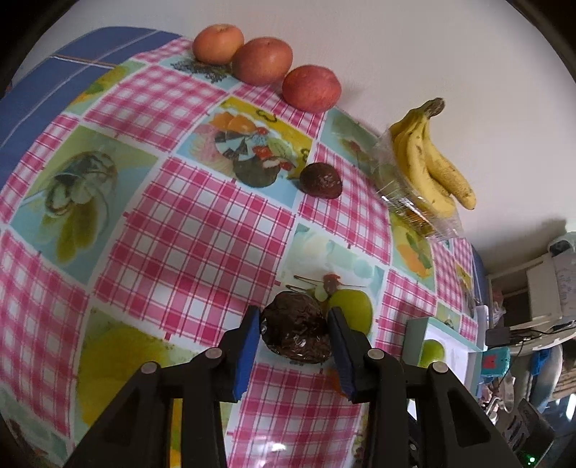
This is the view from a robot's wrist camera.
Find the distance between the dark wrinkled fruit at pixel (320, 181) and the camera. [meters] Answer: 0.180m
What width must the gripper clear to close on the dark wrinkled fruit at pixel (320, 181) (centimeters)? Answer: 3.7cm
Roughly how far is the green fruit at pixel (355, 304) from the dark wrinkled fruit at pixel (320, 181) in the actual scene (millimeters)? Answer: 104mm
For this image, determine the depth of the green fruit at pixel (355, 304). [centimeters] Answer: 15.5cm
